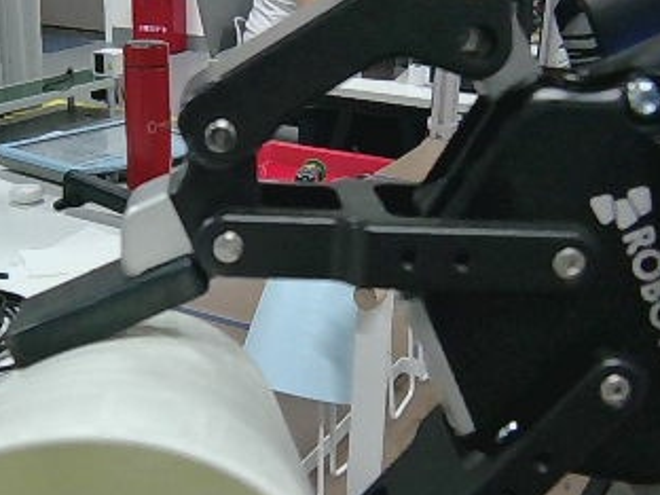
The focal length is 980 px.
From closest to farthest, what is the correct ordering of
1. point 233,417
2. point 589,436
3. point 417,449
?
1. point 233,417
2. point 589,436
3. point 417,449

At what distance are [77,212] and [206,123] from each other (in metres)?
1.21

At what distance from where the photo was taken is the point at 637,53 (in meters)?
0.18

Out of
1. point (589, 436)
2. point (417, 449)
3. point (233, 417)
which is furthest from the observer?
point (417, 449)

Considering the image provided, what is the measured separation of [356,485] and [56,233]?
0.82 meters

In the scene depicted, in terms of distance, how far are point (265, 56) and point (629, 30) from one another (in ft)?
0.36

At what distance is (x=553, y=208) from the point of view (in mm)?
173

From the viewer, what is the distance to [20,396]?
152 mm

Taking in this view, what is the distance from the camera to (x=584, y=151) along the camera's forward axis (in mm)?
170

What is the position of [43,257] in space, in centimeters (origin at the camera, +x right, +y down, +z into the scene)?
(-34.8, 1.2, 116.9)

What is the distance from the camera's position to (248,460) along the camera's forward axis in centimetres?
14.0

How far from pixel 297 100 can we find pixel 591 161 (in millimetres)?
52

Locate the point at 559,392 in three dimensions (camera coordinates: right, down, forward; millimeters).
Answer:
(42, 27, 182)

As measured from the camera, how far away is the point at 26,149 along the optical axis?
58.80 inches

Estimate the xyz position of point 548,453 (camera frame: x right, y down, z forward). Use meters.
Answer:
(0.039, 0.037, 0.180)

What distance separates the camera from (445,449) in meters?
0.20

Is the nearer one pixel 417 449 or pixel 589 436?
pixel 589 436

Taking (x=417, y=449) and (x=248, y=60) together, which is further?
(x=417, y=449)

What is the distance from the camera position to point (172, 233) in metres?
0.17

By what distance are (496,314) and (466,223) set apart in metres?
0.02

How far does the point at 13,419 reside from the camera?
0.461 feet

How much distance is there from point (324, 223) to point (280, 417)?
0.04 metres

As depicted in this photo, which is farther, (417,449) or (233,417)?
(417,449)
